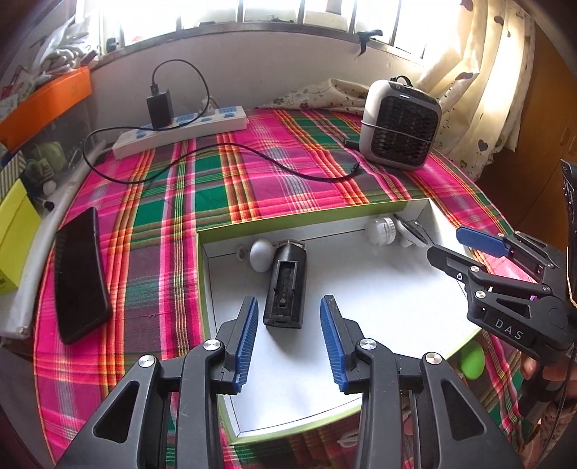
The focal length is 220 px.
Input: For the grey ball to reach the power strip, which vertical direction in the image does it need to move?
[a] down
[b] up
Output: b
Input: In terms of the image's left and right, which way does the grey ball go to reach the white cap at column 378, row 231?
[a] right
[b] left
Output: a
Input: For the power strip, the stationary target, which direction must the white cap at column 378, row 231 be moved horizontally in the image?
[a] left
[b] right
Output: a
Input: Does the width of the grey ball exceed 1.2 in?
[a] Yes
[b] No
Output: b
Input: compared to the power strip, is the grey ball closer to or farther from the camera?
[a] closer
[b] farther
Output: a
